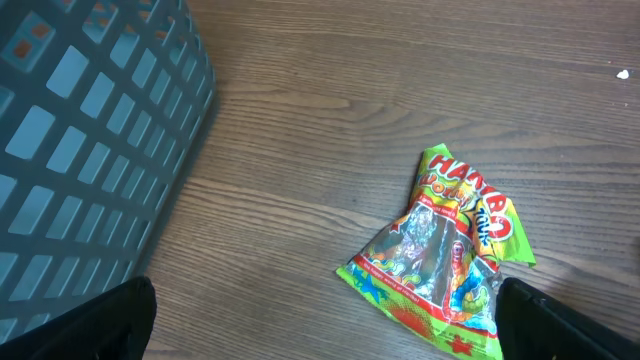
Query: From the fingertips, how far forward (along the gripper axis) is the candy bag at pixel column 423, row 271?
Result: ~0.136 m
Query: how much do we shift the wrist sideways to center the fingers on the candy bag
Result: right 0.084 m
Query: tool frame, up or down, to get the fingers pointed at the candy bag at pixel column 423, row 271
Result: down
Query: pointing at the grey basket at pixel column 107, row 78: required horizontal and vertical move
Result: left 0.130 m, then up 0.042 m
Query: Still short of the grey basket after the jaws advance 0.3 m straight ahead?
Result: nope
